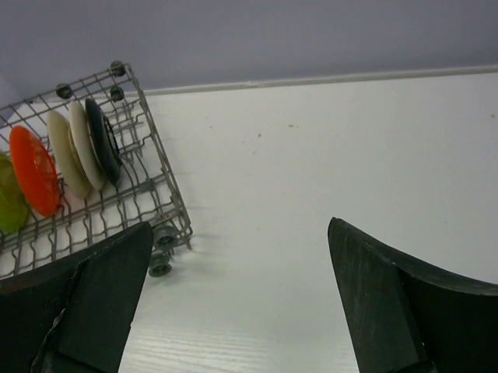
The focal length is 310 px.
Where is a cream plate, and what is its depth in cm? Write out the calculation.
Pixel: (68, 162)
Opposite edges: (50, 111), (82, 198)
Apparent size = sqrt((82 - 50)^2 + (198 - 111)^2) = 93 px
Actual size ≈ 14.1 cm
Distance = focal length * actual size / apparent size = 310 * 14.1 / 93 = 47.0 cm
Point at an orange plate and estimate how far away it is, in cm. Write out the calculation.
Pixel: (32, 161)
Opposite edges: (17, 126), (51, 214)
Apparent size = sqrt((51 - 17)^2 + (214 - 126)^2) = 94 px
Actual size ≈ 14.2 cm
Distance = focal length * actual size / apparent size = 310 * 14.2 / 94 = 46.8 cm
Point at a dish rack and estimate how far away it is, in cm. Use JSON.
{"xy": [148, 196], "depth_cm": 51.7}
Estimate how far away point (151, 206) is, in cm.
50.3
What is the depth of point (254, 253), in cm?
42.1
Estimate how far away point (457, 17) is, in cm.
52.5
